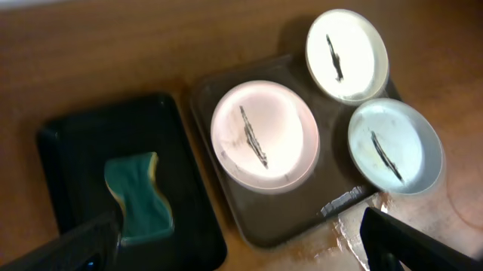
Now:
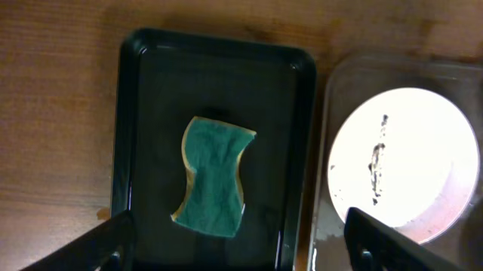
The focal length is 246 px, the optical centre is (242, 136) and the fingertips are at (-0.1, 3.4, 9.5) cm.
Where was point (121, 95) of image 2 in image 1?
[48, 169]
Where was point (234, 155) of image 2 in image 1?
[144, 173]
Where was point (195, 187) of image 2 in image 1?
[127, 208]
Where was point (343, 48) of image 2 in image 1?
[194, 81]
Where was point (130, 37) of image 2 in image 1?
[40, 128]
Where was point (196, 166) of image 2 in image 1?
[122, 193]
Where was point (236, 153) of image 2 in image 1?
[145, 171]
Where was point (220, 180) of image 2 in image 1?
[142, 195]
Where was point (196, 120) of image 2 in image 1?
[108, 162]
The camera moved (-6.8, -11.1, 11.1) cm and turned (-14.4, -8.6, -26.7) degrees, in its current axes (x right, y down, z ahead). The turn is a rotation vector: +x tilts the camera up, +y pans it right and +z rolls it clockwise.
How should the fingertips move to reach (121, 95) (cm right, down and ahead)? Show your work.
Match in image 1: (48, 169)
Lens distortion: small
Without the rotation = (48, 169) rotated by (14.4, 8.6, 26.7) degrees = (114, 31)
Parallax in y = 31 − 95 = -64 px
Pixels from centre = 31 − 136 = -105 px
Depth = (focal length × move down − pixels from centre × move ahead) / parallax = (246 × (-11.1) − (-105) × 11.1) / (-64) = (-2730.6 − (-1165.5)) / (-64) = -1565.1 / (-64) = 24.5 cm
Right of the camera = (x − centre x) × depth / focal length = (121 − 242) × 24.5 / 246 = -12.1 cm
Down from the camera = (y − centre y) × depth / focal length = (95 − 136) × 24.5 / 246 = -4.1 cm
Offset = (right, down, depth) − fingertips = (-12.1, -4.1, 24.5) − (-0.1, 3.4, 9.5) = (-12.0, -7.5, 15.0) cm
Would the fingertips close on that exact spot? no
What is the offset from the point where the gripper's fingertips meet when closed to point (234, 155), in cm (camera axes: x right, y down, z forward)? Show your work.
Match in image 1: (144, 173)
Lens distortion: small
Without the rotation = (144, 173) rotated by (14.4, 8.6, 26.7) degrees = (191, 74)
Parallax in y = 74 − 155 = -81 px
Pixels from centre = 74 − 136 = -62 px
Depth = (focal length × move down − pixels from centre × move ahead) / parallax = (246 × (-11.1) − (-62) × 11.1) / (-81) = (-2730.6 − (-688.2)) / (-81) = -2042.4 / (-81) = 25.2 cm
Right of the camera = (x − centre x) × depth / focal length = (234 − 242) × 25.2 / 246 = -0.8 cm
Down from the camera = (y − centre y) × depth / focal length = (155 − 136) × 25.2 / 246 = 1.9 cm
Offset = (right, down, depth) − fingertips = (-0.8, 1.9, 25.2) − (-0.1, 3.4, 9.5) = (-0.7, -1.5, 15.7) cm
Would the fingertips close on that exact spot? no
